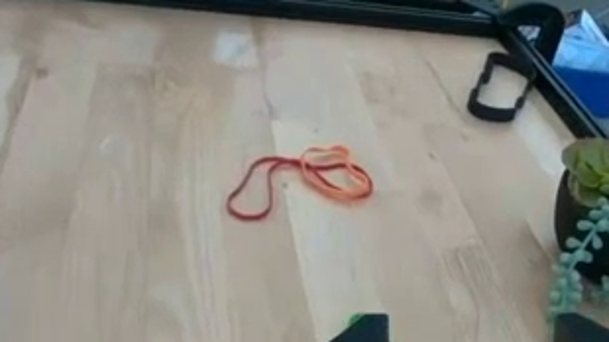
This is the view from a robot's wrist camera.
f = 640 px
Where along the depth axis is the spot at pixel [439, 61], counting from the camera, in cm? 68.6 centimeters from the camera.
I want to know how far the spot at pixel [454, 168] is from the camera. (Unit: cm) It's about 52.8 centimeters away.
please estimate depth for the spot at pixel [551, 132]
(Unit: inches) Depth: 23.4 inches.
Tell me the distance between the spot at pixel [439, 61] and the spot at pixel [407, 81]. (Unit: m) About 0.069 meters, straight-line.
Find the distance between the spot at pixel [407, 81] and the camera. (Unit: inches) Estimated at 25.2 inches.
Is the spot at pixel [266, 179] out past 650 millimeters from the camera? No.
